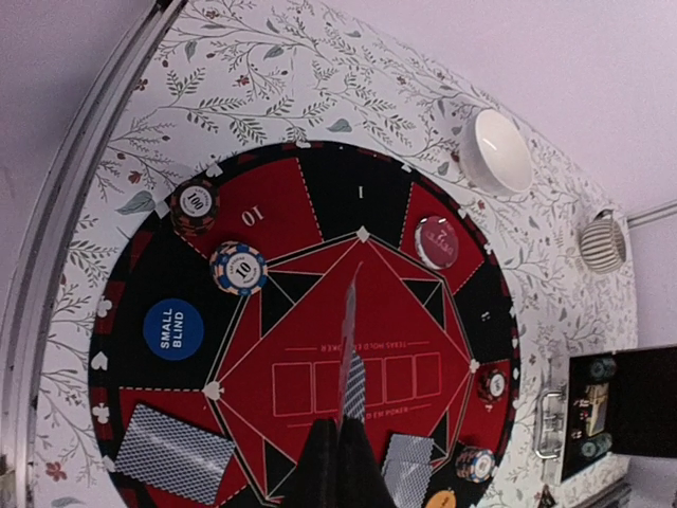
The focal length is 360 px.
Pixel (115, 478) further away than pixel (522, 471)? Answer in JSON.
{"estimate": false}

How far away from the viewer does pixel (471, 392) sit (inches)? No need to be exact. Answer in JSON.
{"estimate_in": 15}

Can you tell how far pixel (235, 300) is from the camera (inches)? No need to be exact. Answer in JSON.
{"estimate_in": 11}

